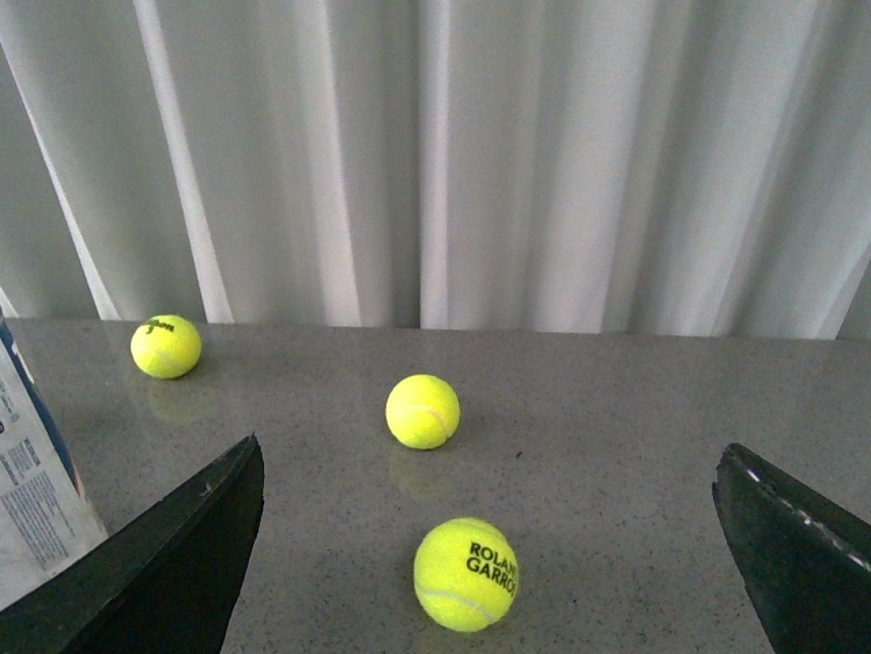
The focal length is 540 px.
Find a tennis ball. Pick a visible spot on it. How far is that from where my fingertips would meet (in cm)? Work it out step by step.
Where the fingertips would meet: pixel (478, 455), depth ≈ 10.0 cm
Tennis ball: pixel (467, 575), depth ≈ 32.6 cm
Forward = object depth − fingertip depth = 32.6 − 10.0 = 22.6 cm
Right of the fingertips ≈ 1.1 cm
Down from the fingertips ≈ 12.4 cm
Distance = √(forward² + right² + down²) = √(22.6² + 1.1² + 12.4²) = 25.8 cm
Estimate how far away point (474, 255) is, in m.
0.650
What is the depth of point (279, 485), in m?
0.459
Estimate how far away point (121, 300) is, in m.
0.686
